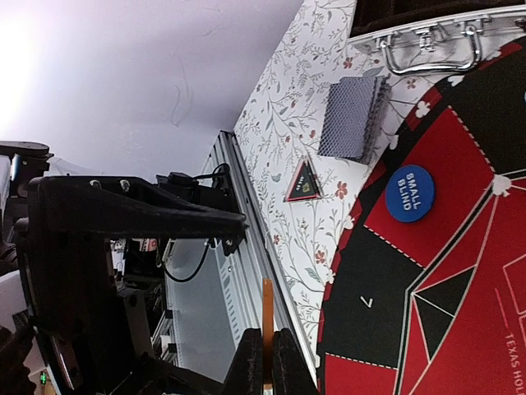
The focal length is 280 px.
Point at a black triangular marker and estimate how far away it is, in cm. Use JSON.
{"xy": [303, 183], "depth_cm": 34.4}
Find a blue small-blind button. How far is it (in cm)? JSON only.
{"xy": [409, 193], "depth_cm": 21.3}
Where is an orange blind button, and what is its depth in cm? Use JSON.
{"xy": [268, 317], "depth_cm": 9.1}
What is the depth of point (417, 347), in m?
0.176
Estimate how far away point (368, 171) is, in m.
0.265
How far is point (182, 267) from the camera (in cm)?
75.1
